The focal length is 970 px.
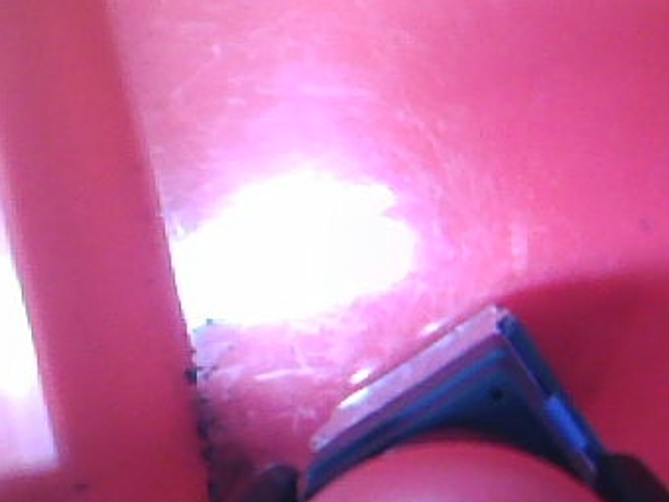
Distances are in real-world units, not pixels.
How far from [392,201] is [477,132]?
0.019 metres

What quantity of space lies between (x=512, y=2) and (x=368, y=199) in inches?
1.62

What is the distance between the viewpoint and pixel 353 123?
0.548 feet

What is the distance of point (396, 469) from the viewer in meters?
0.088

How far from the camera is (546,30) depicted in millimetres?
162

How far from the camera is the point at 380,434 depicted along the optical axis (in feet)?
0.390

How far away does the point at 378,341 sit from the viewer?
6.66 inches

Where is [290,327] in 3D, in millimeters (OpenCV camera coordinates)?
(-8, 13, 171)

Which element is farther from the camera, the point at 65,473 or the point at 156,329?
the point at 156,329

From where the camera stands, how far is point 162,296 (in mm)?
172

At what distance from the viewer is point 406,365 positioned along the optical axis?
15.9 cm

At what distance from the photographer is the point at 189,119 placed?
0.171m

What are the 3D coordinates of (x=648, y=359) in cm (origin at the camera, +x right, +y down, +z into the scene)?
(5.4, 1.9, 16.3)

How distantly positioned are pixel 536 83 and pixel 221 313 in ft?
0.221

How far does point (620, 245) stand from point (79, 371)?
90 mm

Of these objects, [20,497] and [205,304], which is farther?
[205,304]
